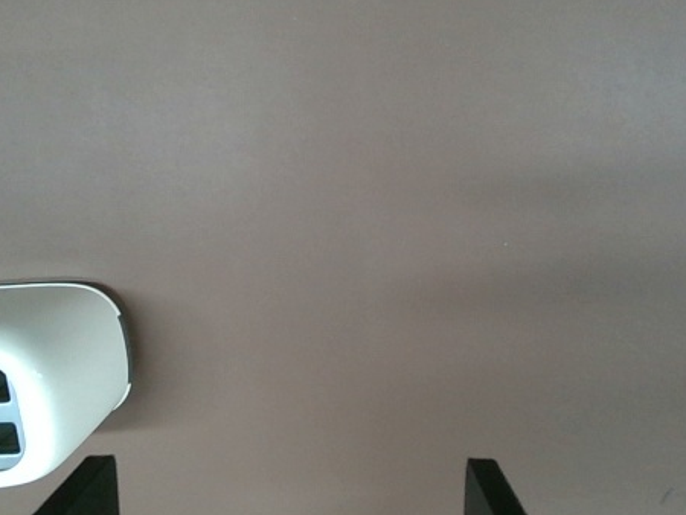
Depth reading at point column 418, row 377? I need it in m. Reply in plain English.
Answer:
Point column 418, row 377 sits 0.588 meters from the camera.
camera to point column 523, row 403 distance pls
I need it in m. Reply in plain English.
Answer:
In this image, the depth of point column 523, row 403 is roughly 0.592 meters.
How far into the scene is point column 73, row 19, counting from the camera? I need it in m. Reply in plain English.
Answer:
Measured from the camera, point column 73, row 19 is 0.529 meters away.
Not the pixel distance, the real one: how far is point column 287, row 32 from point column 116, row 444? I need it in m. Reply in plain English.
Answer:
The distance of point column 287, row 32 from point column 116, row 444 is about 0.444 meters.
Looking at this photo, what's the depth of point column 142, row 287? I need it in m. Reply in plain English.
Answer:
Point column 142, row 287 lies at roughly 0.573 meters from the camera.
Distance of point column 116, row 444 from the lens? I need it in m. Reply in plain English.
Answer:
Point column 116, row 444 sits 0.604 meters from the camera.
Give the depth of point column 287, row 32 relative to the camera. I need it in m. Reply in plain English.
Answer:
Looking through the camera, point column 287, row 32 is about 0.531 meters away.
